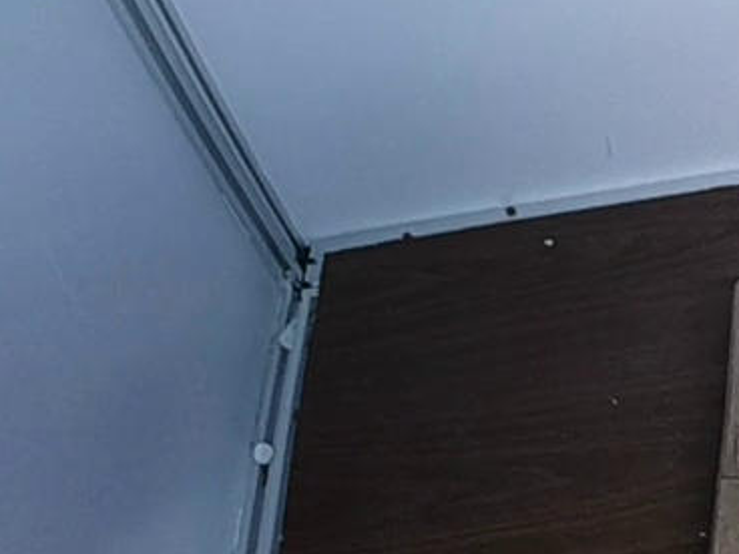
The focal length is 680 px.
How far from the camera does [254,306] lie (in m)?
0.606

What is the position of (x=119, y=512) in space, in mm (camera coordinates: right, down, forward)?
(-156, 142, 381)

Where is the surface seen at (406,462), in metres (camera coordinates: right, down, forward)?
(0.024, 0.127, 0.452)

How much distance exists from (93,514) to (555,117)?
0.445 m

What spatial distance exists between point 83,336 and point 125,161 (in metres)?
0.132

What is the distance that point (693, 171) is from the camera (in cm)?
54.0

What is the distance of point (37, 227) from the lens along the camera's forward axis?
1.174ft

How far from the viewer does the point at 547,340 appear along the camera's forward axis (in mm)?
478

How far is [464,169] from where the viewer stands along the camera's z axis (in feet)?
1.906

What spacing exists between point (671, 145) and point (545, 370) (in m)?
0.233

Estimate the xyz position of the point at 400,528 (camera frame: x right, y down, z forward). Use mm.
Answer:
(17, 164, 421)

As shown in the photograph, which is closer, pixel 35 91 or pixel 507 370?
pixel 35 91

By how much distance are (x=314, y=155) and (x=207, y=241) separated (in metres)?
0.121

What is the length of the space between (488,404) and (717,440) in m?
0.158

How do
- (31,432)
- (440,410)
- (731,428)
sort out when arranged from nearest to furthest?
(31,432)
(731,428)
(440,410)

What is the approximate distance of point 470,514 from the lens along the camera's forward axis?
41.1 cm

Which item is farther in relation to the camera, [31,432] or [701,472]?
[701,472]

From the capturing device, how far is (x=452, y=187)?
1.959 feet

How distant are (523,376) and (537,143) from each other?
0.669ft

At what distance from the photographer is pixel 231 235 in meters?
0.590

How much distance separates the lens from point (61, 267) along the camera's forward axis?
37.4cm

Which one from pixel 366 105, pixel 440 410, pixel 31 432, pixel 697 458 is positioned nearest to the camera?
pixel 31 432

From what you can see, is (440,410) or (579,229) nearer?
(440,410)
